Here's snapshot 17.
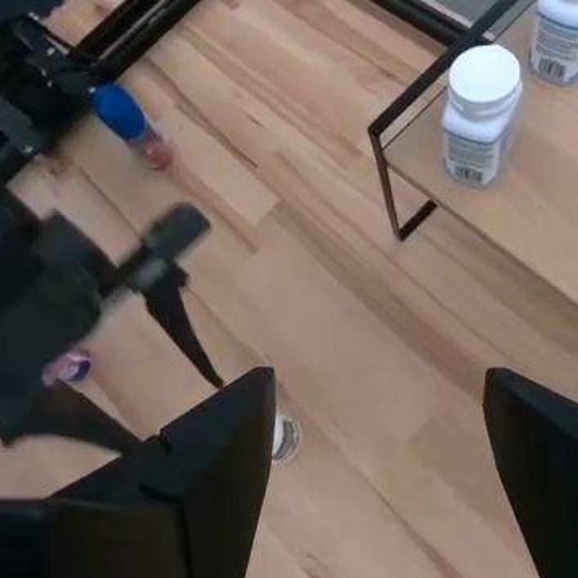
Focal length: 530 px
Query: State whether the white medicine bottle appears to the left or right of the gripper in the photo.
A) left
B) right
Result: B
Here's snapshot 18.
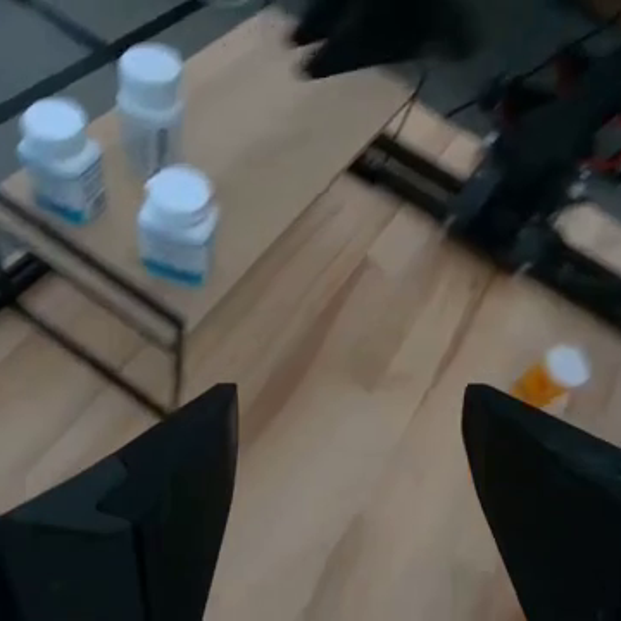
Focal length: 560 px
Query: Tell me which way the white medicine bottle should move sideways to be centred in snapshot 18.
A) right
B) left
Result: A
